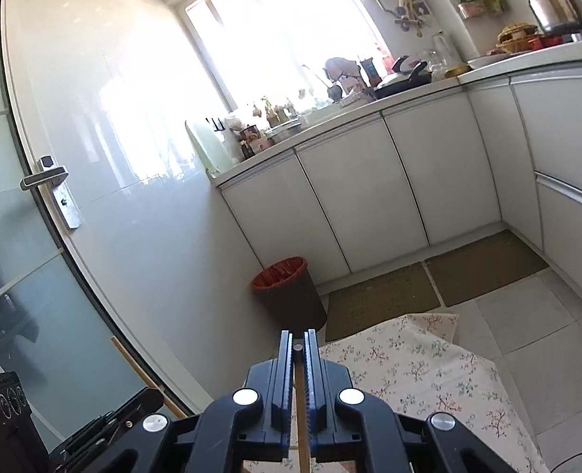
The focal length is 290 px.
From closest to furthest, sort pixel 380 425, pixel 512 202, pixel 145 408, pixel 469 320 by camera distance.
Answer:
pixel 380 425, pixel 145 408, pixel 469 320, pixel 512 202

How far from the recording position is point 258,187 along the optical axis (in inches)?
51.54

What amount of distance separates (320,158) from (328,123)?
0.507ft

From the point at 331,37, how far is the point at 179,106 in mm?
1048

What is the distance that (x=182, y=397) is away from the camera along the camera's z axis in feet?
1.839

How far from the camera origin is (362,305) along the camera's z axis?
1.249 m

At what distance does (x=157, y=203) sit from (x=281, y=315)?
27.00 inches

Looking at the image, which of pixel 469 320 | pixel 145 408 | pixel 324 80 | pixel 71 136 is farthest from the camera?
pixel 324 80

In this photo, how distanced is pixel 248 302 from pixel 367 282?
1.947 feet

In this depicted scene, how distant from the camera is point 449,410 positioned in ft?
1.251

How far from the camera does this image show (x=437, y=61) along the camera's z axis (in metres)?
1.184

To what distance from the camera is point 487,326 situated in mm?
778

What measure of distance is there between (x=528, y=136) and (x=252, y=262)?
1.271 meters

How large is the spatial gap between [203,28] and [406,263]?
2.037 metres

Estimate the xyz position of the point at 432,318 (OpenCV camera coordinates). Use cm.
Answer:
(36.5, 20.4, 66.2)

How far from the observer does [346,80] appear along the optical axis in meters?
1.515

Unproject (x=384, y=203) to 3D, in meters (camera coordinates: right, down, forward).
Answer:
(0.407, -0.151, 1.231)

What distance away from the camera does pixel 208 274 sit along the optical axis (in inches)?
41.29

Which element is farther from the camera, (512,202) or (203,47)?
(203,47)

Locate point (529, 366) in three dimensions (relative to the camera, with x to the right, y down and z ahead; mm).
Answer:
(677, 344, 551)

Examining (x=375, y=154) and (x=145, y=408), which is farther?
(x=375, y=154)

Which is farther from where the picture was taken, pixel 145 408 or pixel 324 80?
pixel 324 80

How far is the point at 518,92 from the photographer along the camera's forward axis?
59.1cm
